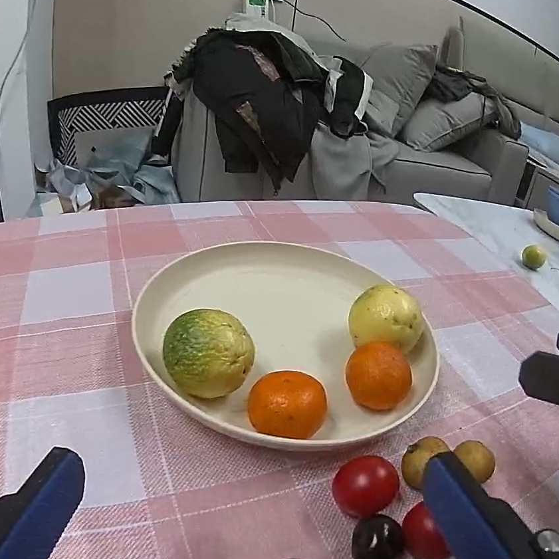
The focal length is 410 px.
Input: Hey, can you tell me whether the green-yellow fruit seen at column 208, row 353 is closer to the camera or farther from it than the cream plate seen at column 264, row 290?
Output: Closer
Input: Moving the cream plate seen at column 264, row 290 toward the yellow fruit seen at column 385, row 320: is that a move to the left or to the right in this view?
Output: Right
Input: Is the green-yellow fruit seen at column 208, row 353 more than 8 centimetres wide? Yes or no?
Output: No
